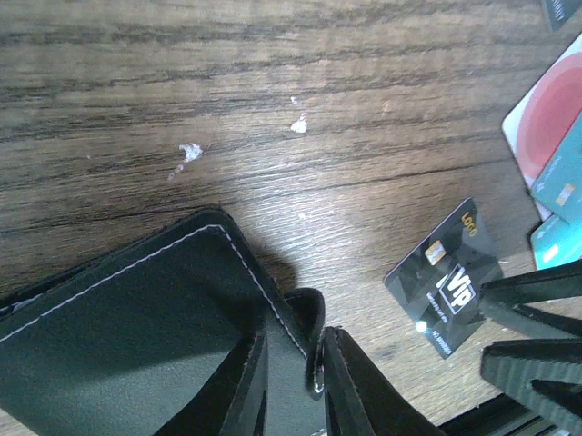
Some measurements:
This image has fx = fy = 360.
The scene depth at the spot at column 44, row 24 is 7.5 centimeters.
When the spot at column 453, row 119 and the spot at column 250, row 25 are compared by distance to the camera, the closer is the spot at column 250, row 25.
Straight-line distance, the spot at column 483, row 40 to the spot at column 41, row 278: 15.9 centimeters.
The spot at column 405, row 252 has a depth from the camera of 15.0 centimeters.
